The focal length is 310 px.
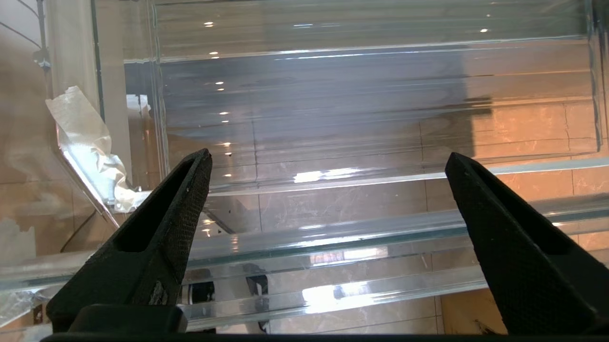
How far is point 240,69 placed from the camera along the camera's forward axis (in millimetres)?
301

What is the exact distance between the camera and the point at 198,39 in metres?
0.30

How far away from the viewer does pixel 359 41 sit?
0.30 m

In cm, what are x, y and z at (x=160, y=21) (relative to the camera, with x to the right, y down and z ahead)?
(-14.0, -14.5, 29.4)

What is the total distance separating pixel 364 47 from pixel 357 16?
0.102 feet

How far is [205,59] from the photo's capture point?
29.9 centimetres

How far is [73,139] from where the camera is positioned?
6.45 inches

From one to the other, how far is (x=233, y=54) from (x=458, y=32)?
22.8cm

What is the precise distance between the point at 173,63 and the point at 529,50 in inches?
14.08

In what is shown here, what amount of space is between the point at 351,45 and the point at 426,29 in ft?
0.26

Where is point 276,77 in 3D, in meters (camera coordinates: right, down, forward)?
(-0.028, -0.093, 0.304)

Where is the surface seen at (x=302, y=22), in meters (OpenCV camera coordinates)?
(-0.002, -0.147, 0.300)

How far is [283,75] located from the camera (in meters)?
0.30

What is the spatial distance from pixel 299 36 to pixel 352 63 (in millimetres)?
59

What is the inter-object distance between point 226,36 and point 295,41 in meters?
0.07

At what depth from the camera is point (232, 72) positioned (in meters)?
0.30

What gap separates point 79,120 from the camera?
0.533 ft

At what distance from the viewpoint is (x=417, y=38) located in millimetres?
307
